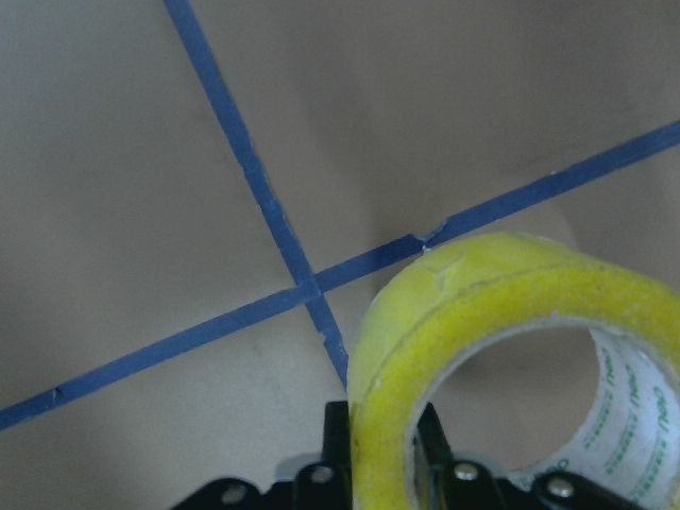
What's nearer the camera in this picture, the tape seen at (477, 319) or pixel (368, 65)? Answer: The tape seen at (477, 319)
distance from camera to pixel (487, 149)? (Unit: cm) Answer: 21.7 centimeters
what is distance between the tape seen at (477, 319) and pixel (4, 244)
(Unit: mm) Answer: 224 millimeters
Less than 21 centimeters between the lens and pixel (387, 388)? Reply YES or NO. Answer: YES
